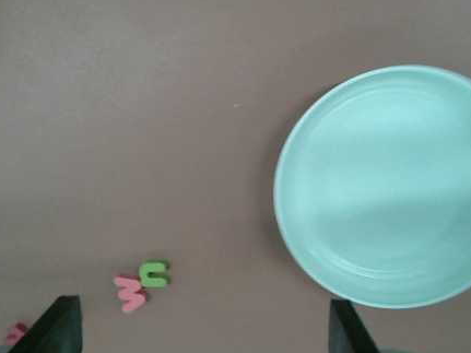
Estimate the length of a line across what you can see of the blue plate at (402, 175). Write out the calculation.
Physical span ~ 20.0 cm
Opposite edges: (402, 66), (402, 307)
Span in pixels = 307 - 66 = 241 px
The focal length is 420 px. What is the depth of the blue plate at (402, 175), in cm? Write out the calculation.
Depth = focal length * physical span / span in pixels = 420 * 20.0 / 241 = 34.9 cm
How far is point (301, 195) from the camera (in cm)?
35.8
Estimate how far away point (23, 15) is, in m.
0.362
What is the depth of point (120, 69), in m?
0.363
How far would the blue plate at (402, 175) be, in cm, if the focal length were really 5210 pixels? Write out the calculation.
Depth = focal length * physical span / span in pixels = 5210 * 20.0 / 241 = 432.4 cm
